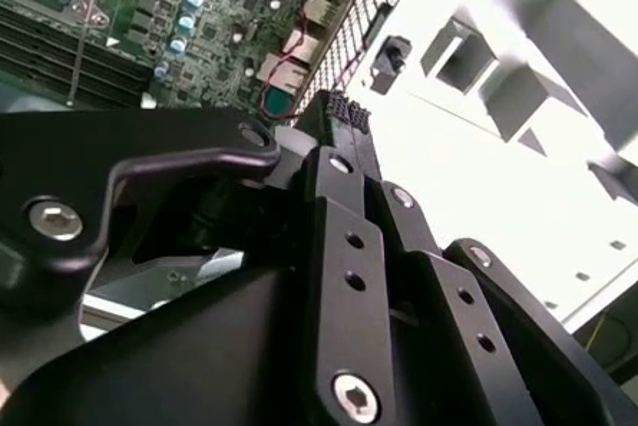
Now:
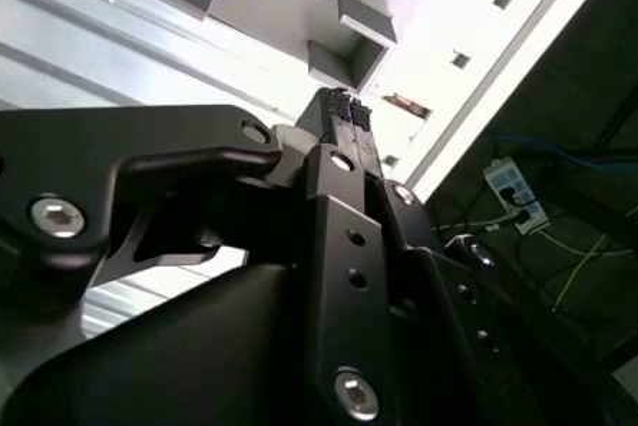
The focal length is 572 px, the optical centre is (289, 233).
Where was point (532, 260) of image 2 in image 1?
hidden
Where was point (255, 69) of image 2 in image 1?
[533, 183]
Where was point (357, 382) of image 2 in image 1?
on the gripper
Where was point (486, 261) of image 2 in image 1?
on the gripper
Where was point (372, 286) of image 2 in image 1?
on the gripper
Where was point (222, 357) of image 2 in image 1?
on the gripper
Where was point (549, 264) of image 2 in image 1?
hidden
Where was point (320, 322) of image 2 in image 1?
on the gripper
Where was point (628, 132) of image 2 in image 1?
out of view
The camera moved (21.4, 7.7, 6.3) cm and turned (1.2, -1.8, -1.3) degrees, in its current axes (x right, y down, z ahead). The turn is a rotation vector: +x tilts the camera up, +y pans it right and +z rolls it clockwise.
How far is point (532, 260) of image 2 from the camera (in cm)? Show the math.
Same point in image 1: hidden, so can't triangulate
Estimated depth ≈ 148.1 cm
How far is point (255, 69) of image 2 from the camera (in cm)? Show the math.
Same point in image 1: (533, 183)
Lens distortion: small
With the camera's turn undone = (533, 183) rotated by (-1.2, 1.8, 1.3) degrees = (555, 200)
Parallax in x = 555 − 255 = 300 px
Pixels from centre = 555 − 289 = 266 px
Depth = (focal length × move right − pixels from centre × move ahead) / parallax = (572 × 21.4 − 266 × 6.3) / 300 = (12240.8 − 1675.8) / 300 = 10565 / 300 = 35.2 cm
